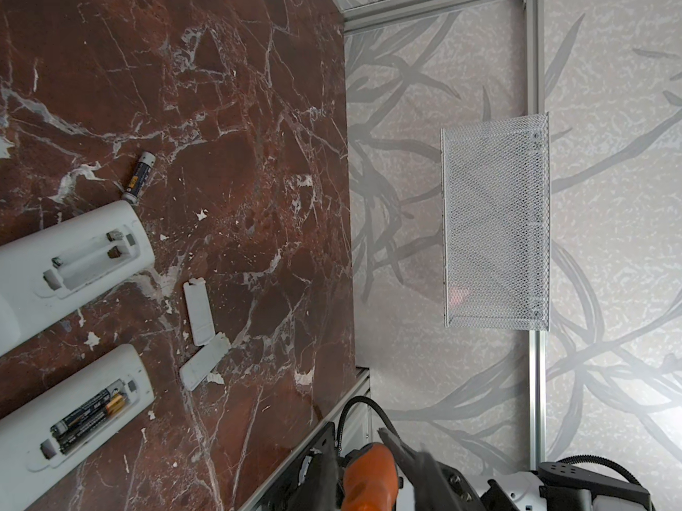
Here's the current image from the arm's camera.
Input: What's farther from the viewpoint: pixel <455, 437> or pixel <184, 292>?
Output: pixel <455, 437>
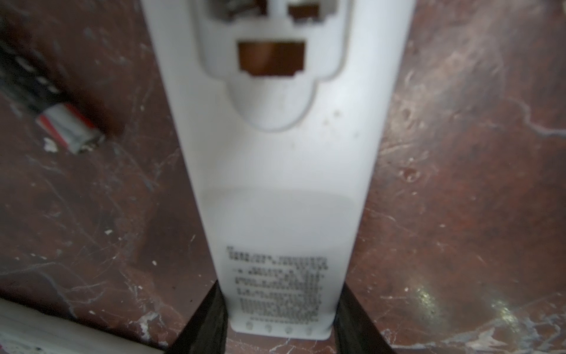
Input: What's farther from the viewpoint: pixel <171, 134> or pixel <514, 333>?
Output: pixel <514, 333>
